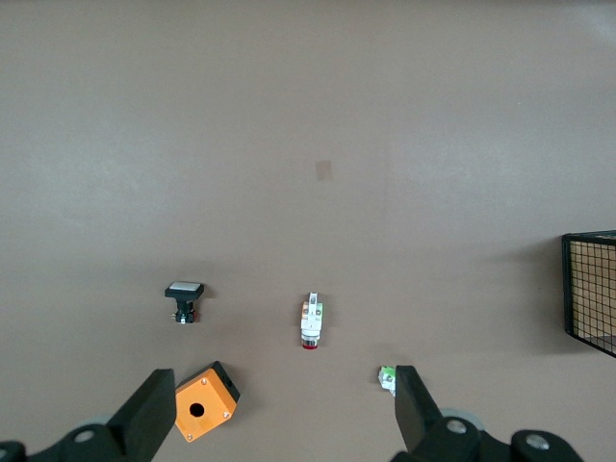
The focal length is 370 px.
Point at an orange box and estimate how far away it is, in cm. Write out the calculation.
Position in the image: (206, 398)
Opposite edges: (188, 379), (218, 424)
Apparent span = √((218 - 188)² + (424 - 379)²) = 54 px
Real span ≈ 7.7 cm
Distance from the camera = focal length × real span / apparent span = 370 × 7.7 / 54 = 52.8 cm
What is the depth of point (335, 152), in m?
0.566
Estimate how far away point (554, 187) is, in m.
0.563
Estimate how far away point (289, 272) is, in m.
0.582
